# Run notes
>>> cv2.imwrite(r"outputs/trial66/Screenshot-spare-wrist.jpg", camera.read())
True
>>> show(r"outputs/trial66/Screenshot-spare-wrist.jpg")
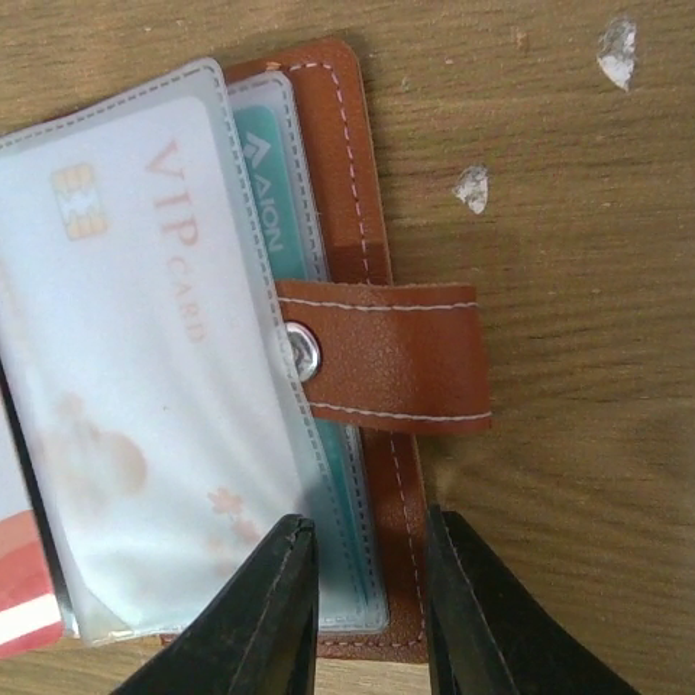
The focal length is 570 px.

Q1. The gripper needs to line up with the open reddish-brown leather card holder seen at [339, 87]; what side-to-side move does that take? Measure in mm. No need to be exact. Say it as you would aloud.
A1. Left: five millimetres

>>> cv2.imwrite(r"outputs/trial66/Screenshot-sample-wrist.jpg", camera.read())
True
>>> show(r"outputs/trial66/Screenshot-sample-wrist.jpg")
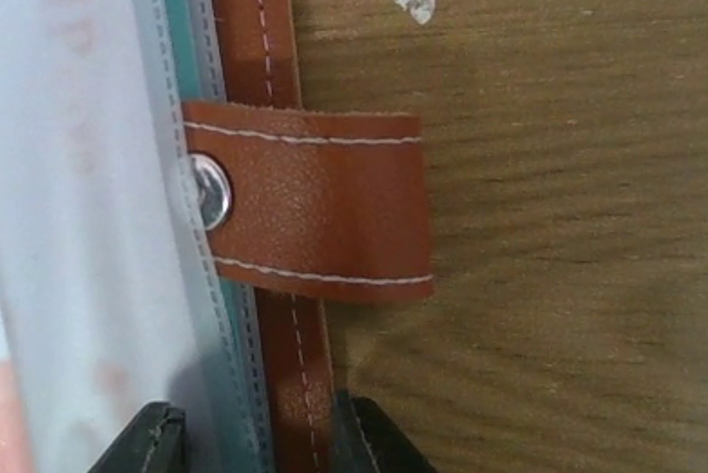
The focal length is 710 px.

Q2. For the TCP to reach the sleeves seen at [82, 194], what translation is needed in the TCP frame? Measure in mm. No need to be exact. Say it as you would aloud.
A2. Left: twenty-three millimetres, up: thirty-one millimetres and forward: twelve millimetres

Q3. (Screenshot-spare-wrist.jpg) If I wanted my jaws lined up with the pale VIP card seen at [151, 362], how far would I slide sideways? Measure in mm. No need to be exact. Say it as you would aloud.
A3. Left: thirty-seven millimetres

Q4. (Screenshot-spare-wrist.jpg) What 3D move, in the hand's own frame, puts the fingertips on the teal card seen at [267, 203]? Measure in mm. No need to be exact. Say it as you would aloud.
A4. Left: sixteen millimetres, up: fifty-four millimetres and forward: fifteen millimetres

